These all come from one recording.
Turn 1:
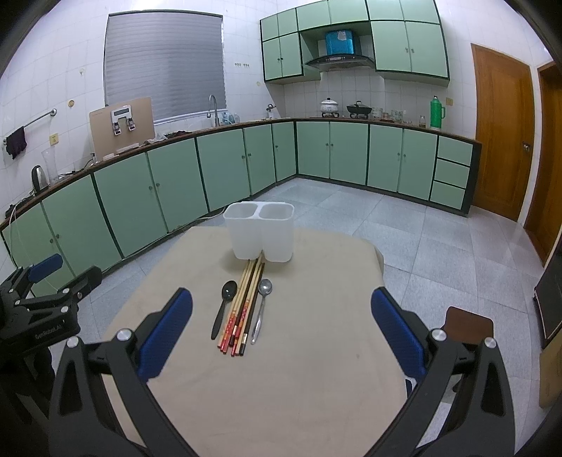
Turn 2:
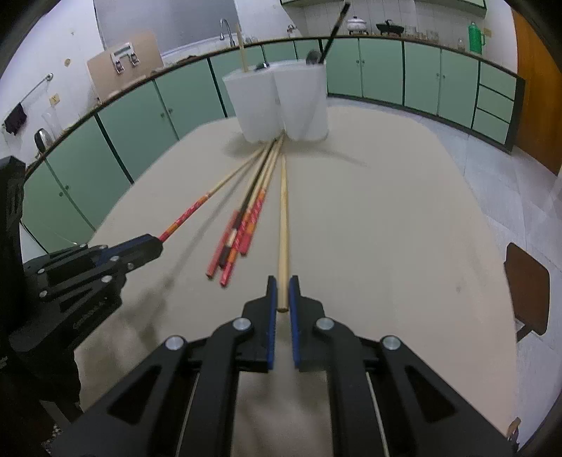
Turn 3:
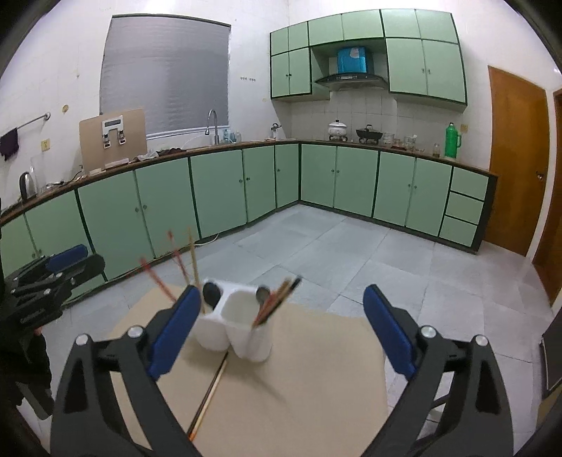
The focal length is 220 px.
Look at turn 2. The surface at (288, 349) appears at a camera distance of 13.1 centimeters.
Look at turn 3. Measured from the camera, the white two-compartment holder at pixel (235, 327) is 27.3 centimeters away.
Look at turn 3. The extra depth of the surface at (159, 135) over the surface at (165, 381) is 137.2 centimeters.
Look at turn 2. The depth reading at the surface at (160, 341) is 14.5 centimeters.
